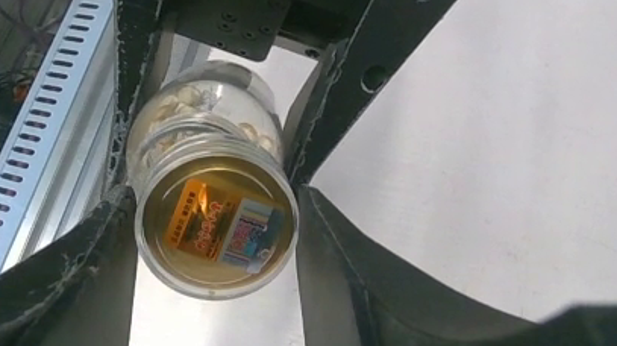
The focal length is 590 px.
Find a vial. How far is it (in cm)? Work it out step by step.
Location: (217, 219)
Endpoints: (138, 197), (280, 167)
Apparent size = √((280 - 138)² + (197 - 167)²) = 145 px
Actual size ≈ 3.4 cm
Distance from the camera = focal length × actual size / apparent size = 590 × 3.4 / 145 = 13.8 cm
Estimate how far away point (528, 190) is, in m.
0.376
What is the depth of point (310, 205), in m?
0.130
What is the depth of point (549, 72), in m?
0.409
